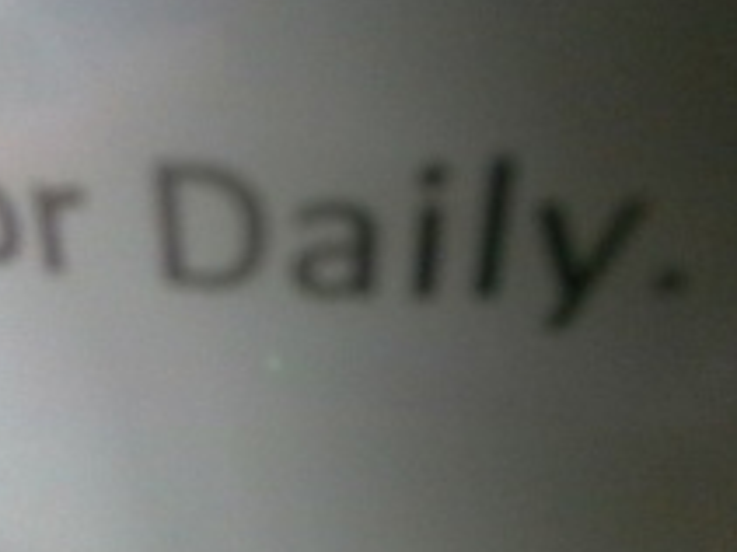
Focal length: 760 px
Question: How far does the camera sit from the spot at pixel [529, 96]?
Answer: 1.6 inches

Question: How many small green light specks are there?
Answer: There is one small green speck.

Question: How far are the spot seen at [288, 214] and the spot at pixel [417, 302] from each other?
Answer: 0.4 inches

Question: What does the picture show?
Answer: It shows a blurry close-up of dark printed text, including the word "Daily.", on a grey surface that is brighter at the lower left and darker on the right.

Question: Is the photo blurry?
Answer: Yes, the photo is blurry.

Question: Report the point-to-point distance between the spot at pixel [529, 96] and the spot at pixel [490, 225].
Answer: 0.3 inches

